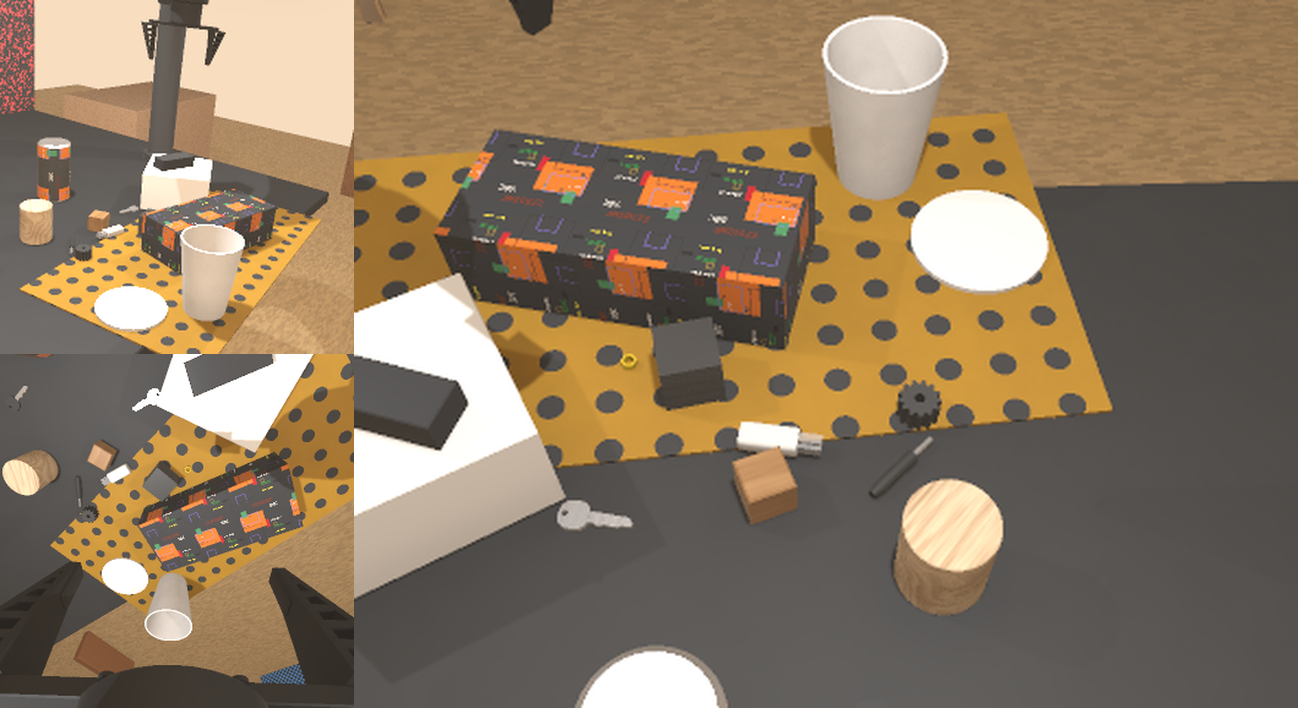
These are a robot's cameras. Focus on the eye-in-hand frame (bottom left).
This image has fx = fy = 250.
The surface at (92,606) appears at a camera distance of 0.60 metres.
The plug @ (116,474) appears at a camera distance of 0.41 metres.
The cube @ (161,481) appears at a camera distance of 0.39 metres.
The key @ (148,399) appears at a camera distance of 0.37 metres.
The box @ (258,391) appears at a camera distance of 0.29 metres.
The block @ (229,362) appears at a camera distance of 0.26 metres.
